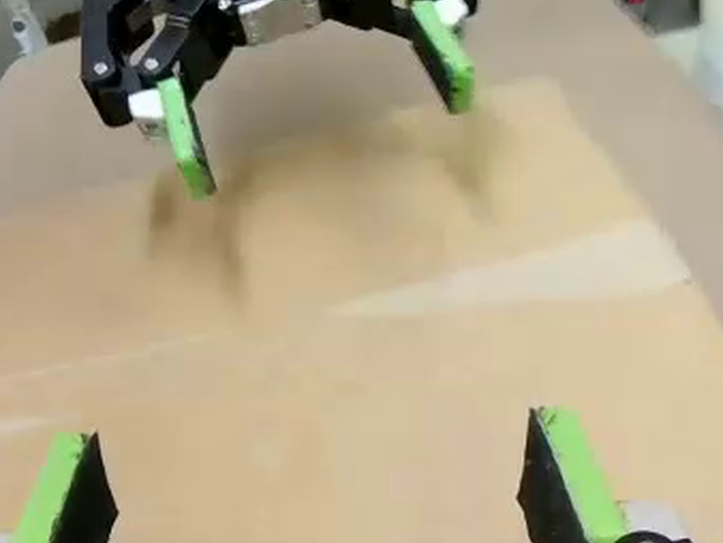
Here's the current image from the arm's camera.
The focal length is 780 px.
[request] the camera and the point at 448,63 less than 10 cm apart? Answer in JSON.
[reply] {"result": false}
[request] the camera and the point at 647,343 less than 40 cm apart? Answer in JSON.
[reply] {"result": true}
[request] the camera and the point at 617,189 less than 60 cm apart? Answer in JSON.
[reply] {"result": true}
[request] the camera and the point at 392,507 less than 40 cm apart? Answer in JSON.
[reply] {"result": true}
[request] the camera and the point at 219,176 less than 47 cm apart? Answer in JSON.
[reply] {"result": true}
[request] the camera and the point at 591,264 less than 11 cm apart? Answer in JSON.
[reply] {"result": false}
